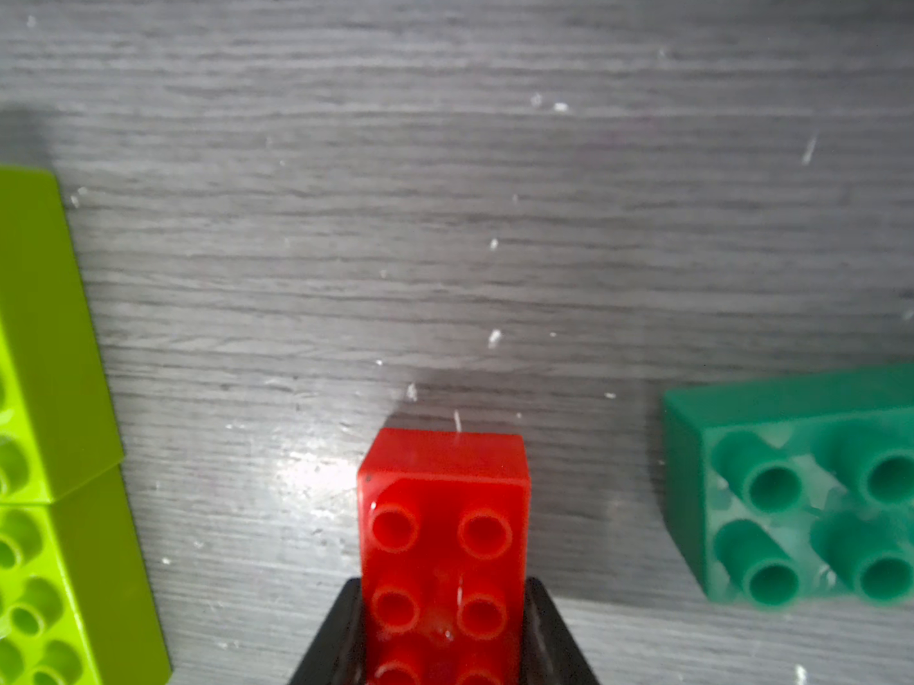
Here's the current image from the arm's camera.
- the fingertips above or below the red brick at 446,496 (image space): Below.
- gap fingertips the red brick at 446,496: 3 cm.
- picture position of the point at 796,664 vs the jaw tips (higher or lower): Lower.
